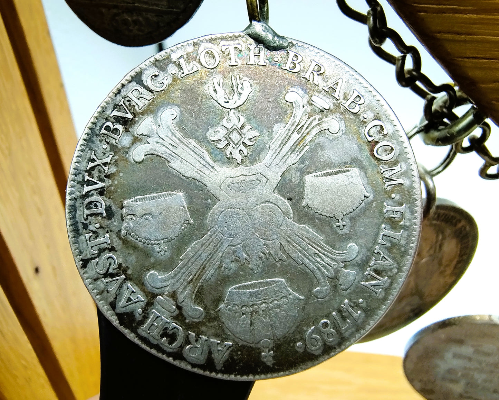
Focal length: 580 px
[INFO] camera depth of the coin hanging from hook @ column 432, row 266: 9 centimetres.
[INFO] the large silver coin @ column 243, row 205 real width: 4 centimetres.
